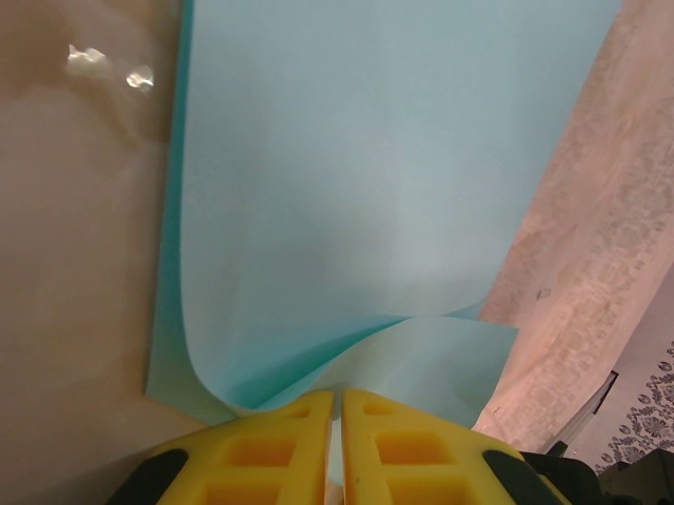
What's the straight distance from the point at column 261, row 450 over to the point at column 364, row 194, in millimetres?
47mm.
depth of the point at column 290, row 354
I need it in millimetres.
74mm.
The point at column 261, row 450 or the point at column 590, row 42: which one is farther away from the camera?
The point at column 590, row 42.
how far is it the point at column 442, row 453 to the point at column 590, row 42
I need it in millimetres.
104mm.
